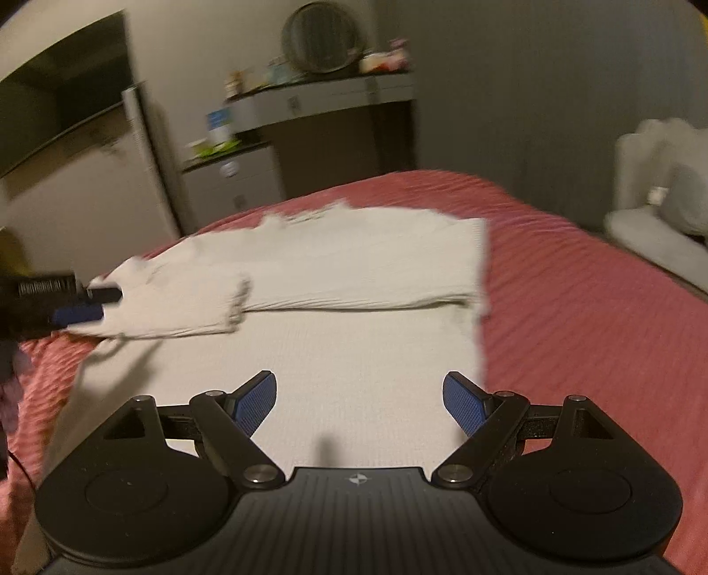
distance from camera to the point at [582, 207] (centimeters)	90.2
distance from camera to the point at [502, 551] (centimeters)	3.5
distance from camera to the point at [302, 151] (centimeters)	165.9
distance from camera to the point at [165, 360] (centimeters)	25.4
